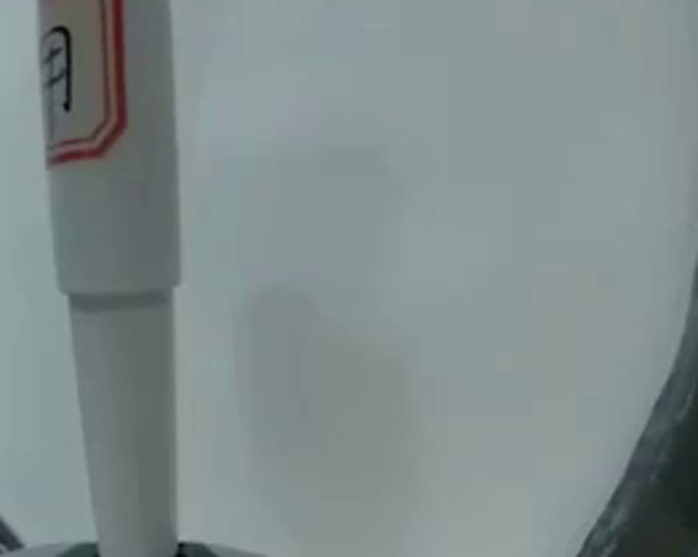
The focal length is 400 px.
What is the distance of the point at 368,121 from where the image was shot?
0.910 ft

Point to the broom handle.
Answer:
(105, 177)

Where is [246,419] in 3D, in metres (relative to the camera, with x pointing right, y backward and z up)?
(-0.085, -0.341, -0.126)

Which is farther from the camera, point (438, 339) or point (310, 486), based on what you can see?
point (310, 486)

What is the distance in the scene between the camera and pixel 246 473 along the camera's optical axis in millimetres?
355

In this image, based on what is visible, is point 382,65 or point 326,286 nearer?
point 382,65

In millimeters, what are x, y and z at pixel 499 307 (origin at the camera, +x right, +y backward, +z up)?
(100, -290, -17)

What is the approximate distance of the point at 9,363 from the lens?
40.6 centimetres

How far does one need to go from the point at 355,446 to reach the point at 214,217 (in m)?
0.217

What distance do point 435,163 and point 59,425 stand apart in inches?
20.63

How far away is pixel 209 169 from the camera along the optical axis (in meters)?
0.301

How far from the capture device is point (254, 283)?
12.47 inches

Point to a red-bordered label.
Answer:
[78, 62]

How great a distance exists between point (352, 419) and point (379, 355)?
5.8cm

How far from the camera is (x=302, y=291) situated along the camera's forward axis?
31.2 cm

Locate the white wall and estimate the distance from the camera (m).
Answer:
[416,203], 0.285 m

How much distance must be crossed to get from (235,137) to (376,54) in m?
0.112

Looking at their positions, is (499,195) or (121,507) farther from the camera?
(499,195)

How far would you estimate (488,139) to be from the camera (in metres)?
0.269

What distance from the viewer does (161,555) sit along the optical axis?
2.94 inches
